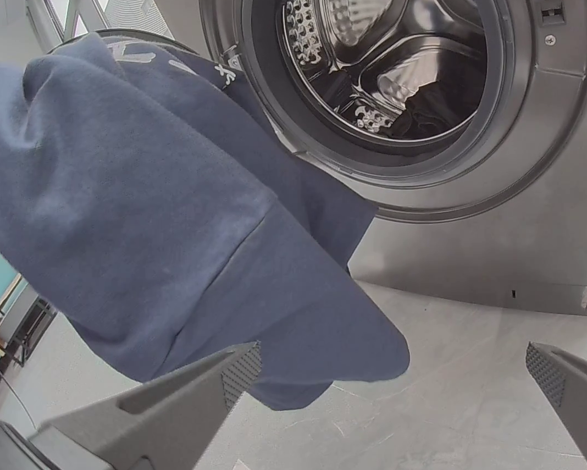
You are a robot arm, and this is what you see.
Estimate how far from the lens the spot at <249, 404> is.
That's 24.0 inches.
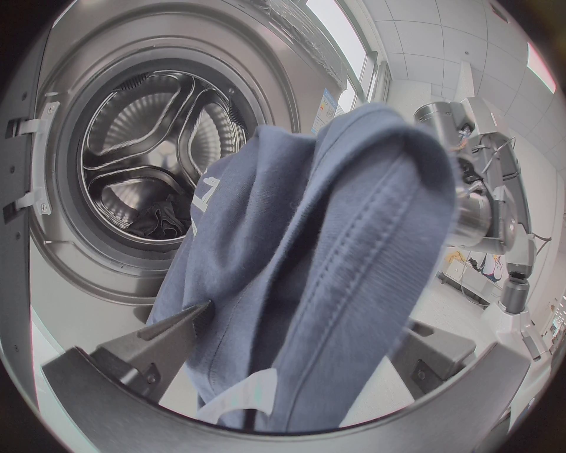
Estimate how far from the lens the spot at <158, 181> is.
That's 14.1 inches.
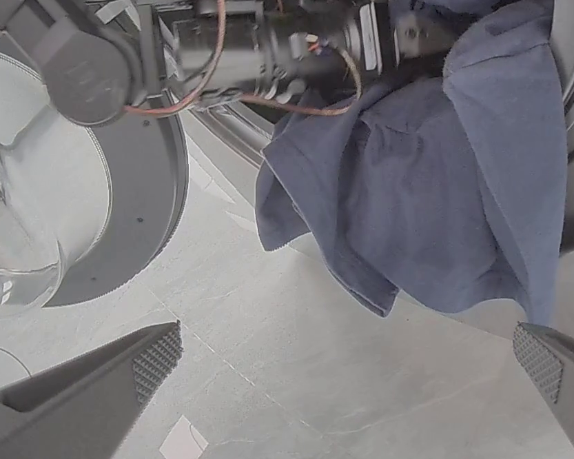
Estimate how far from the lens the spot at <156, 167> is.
That's 14.5 inches.
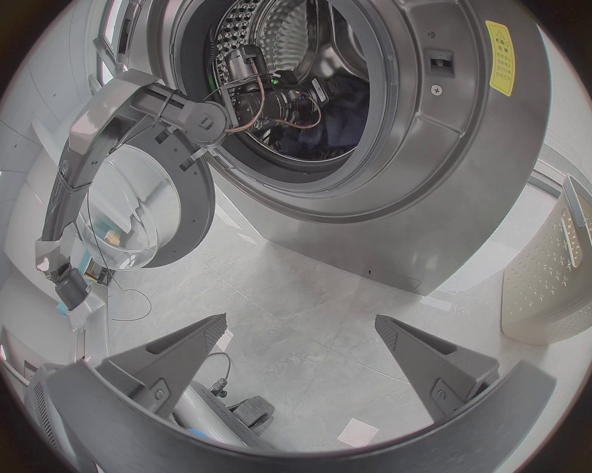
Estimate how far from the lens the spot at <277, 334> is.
That's 17.0 inches.
